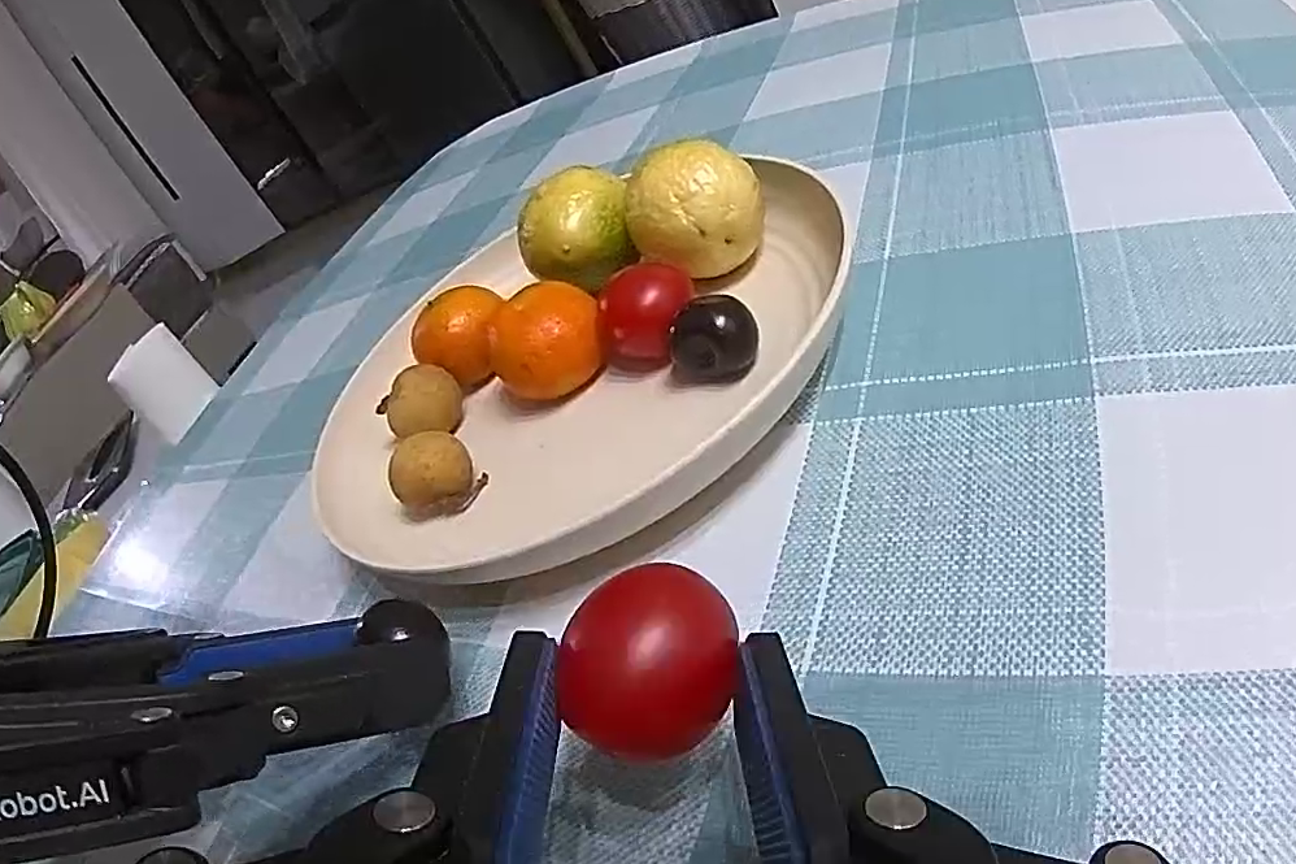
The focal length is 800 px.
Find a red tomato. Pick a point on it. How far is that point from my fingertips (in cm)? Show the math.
Where the fingertips would meet: at (650, 686), depth: about 12.9 cm
Red tomato: at (647, 658), depth: about 11.4 cm
Forward = object depth - fingertip depth = 11.4 - 12.9 = -1.5 cm
Right of the fingertips: about -0.1 cm
Down from the fingertips: about -0.9 cm
Straight-line distance = sqrt(forward^2 + right^2 + down^2) = sqrt((-1.5)^2 + (-0.1)^2 + (-0.9)^2) = 1.8 cm
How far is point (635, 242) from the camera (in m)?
0.26
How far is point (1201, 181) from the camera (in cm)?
19.9
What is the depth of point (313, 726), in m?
0.14
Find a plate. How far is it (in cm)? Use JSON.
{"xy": [736, 452], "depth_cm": 18.6}
